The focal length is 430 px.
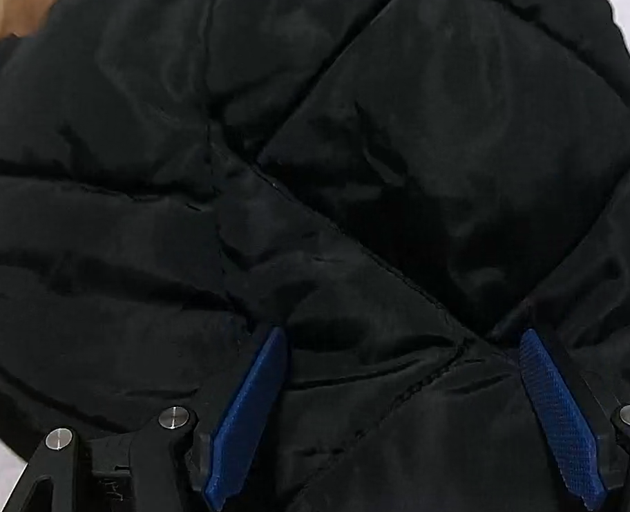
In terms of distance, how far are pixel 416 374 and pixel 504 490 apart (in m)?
0.039

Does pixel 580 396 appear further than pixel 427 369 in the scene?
No

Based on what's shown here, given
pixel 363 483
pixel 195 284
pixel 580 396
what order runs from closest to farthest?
pixel 580 396 → pixel 363 483 → pixel 195 284

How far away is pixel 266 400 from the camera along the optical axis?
0.323 feet

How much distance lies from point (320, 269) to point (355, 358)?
2.7cm

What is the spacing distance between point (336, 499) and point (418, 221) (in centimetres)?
7.9

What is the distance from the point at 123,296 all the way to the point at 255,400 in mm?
74

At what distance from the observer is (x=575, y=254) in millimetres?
101

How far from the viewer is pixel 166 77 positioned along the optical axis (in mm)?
142

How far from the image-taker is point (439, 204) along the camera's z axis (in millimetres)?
110

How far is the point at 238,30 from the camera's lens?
5.30 inches

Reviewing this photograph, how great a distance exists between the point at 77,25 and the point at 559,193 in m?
0.201

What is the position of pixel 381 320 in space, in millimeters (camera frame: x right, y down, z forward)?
(17, 17, 111)

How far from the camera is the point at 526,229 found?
0.103 metres

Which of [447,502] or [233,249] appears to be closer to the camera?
[447,502]

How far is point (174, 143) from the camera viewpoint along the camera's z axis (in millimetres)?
140

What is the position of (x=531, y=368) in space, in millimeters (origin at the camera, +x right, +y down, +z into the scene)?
(53, 29, 94)

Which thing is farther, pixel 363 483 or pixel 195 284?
pixel 195 284

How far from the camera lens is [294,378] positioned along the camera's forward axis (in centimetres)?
11.5

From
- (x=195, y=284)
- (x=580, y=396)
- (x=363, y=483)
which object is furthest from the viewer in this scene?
(x=195, y=284)

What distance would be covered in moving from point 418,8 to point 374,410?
0.391 ft

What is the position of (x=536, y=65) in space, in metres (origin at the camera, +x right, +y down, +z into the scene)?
(0.062, -0.055, 0.100)

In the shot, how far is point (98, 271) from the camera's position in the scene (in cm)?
14.1
